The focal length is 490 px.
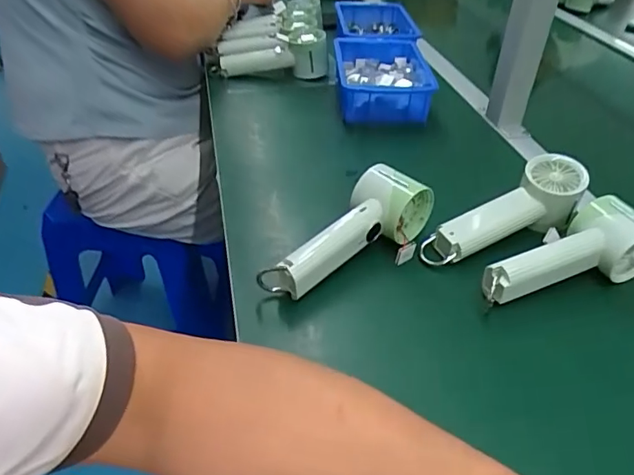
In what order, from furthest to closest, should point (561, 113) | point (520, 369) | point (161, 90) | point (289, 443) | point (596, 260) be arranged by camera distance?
point (561, 113) > point (161, 90) > point (520, 369) > point (596, 260) > point (289, 443)

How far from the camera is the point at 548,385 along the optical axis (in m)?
0.478

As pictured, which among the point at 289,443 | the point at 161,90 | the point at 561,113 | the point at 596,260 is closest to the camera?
the point at 289,443

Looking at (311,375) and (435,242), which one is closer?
(311,375)

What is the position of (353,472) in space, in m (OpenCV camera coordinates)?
(0.020, 0.126, 0.264)

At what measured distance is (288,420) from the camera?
0.279 metres

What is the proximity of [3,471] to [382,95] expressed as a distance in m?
0.573

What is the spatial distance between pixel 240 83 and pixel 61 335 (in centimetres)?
60.5

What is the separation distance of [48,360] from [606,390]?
0.459 m

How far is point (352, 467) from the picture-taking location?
0.869 ft

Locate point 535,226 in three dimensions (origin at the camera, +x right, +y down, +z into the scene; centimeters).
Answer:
(23.3, -1.2, 51.1)

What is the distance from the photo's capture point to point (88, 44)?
78.3cm

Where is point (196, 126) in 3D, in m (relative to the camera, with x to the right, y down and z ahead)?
(-0.218, -0.204, 0.921)

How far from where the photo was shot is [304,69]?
810mm

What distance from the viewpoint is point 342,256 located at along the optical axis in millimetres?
464

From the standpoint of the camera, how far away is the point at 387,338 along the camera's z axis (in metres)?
0.505

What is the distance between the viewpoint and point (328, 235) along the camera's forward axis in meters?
0.442

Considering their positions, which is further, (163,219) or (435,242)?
(163,219)

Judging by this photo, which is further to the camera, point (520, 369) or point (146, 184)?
point (146, 184)

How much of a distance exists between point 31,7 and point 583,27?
43.38 inches

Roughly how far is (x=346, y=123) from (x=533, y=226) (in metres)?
0.329

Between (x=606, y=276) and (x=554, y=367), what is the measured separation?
103mm

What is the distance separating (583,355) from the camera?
0.466 meters
